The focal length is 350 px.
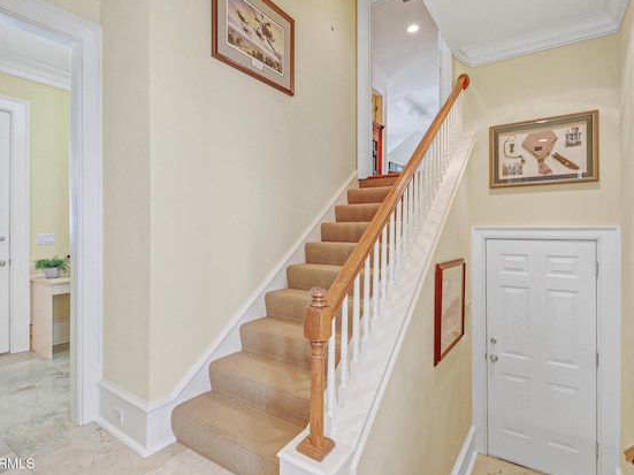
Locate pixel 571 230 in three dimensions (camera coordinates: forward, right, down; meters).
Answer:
(2.87, 2.04, -0.05)

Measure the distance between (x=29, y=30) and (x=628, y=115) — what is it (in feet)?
12.4

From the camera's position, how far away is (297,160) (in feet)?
10.5

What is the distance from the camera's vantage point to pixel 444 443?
2553 mm

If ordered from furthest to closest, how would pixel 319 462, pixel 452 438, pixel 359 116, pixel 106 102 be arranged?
pixel 359 116 → pixel 452 438 → pixel 106 102 → pixel 319 462

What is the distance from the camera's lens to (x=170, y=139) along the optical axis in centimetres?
210

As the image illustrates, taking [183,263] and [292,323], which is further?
[292,323]

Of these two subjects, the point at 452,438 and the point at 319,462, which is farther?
the point at 452,438

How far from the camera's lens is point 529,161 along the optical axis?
3.01 meters

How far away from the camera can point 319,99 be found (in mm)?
3496

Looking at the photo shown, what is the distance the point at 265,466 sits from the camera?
1669 millimetres

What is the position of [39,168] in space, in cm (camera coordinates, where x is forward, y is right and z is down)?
(375, -299, -74)

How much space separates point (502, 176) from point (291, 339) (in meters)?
2.33

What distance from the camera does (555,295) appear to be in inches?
118

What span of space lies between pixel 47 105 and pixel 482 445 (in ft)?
18.5

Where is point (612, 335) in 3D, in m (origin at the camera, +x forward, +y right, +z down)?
(2.73, 2.27, 0.75)

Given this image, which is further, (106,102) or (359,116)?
(359,116)

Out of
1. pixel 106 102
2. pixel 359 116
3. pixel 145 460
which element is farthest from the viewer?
pixel 359 116

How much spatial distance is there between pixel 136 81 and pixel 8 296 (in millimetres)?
2946

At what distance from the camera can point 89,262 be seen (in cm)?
222

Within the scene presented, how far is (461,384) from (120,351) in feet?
8.73

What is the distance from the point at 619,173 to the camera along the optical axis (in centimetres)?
268

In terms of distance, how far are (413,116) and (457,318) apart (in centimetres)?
638
